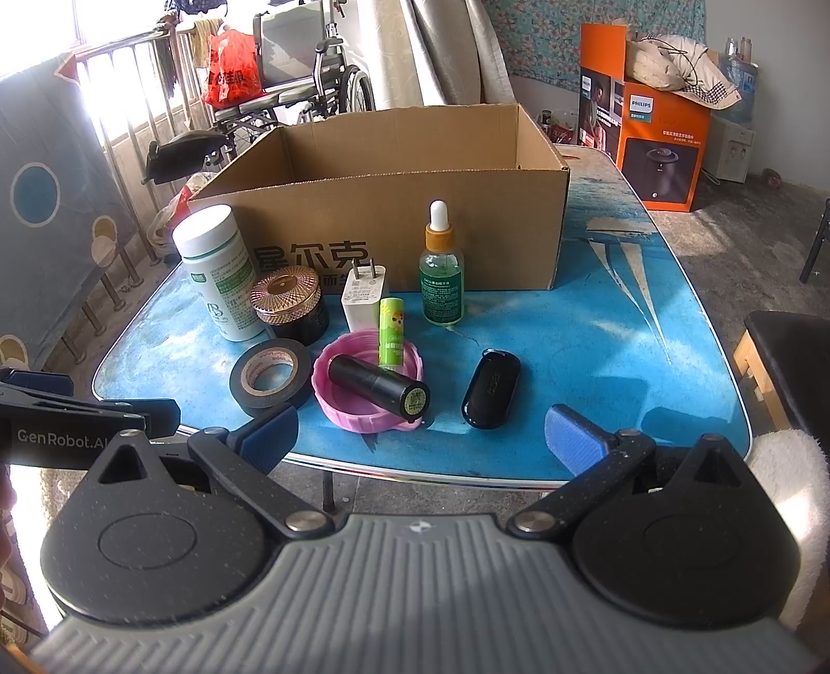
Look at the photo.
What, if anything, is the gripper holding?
The gripper isn't holding anything; its jaws are open and empty.
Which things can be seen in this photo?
There is a cardboard box, a white bottle with a white cap, a jar with a patterned lid, a roll of black tape, a white plug, a pink bowl-like dish, a black tube, a green tube, a green dropper bottle and a black oval case on a blue table, with a wheelchair, a red bag and an orange Philips box behind.
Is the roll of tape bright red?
No, it's black.
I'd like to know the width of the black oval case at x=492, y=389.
1.2in
